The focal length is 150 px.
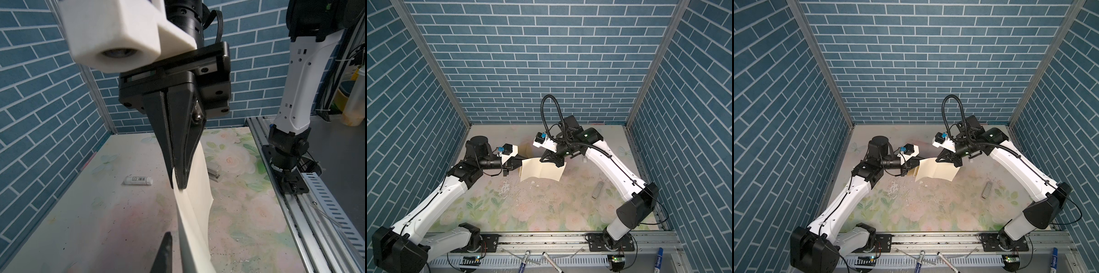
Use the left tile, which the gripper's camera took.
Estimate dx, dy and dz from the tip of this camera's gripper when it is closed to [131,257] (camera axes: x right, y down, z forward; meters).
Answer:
(-0.118, 0.216, 0.256)

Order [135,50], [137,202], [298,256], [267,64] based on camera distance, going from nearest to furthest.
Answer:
1. [135,50]
2. [298,256]
3. [137,202]
4. [267,64]

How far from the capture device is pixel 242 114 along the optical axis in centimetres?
76.4

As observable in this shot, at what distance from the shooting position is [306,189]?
422mm

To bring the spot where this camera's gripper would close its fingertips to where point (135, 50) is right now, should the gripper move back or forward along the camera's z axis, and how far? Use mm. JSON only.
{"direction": "back", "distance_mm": 17}

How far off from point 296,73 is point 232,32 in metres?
0.351

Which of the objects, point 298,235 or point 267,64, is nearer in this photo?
point 298,235

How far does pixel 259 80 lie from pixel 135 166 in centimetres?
61.3

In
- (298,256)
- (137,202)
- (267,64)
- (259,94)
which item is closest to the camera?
(298,256)

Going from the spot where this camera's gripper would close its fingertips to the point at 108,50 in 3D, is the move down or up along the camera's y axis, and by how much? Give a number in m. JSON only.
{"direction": "up", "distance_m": 0.095}

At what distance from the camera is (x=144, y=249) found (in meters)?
0.357

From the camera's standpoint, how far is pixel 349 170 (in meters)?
0.466

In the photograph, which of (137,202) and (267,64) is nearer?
(137,202)

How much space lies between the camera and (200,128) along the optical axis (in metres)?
0.160

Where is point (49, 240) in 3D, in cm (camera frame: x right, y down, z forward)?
(-38.2, 27.9, 40.3)

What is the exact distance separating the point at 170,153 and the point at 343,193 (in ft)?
1.767

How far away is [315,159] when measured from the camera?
0.518 metres

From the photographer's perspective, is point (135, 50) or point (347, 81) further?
point (347, 81)

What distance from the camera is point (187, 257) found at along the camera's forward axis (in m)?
0.072

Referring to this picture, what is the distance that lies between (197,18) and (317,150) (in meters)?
0.613

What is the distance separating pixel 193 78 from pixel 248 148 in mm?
540

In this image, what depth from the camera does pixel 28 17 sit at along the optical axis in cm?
51.4

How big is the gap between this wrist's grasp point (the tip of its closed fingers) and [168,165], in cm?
5.4

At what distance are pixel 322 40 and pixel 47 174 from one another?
0.807 meters

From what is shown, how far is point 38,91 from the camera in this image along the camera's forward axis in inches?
20.29

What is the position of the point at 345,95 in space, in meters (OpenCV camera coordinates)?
(0.659, -0.154, 0.662)

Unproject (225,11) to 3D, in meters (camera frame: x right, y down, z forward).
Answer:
(0.144, -0.399, 0.568)
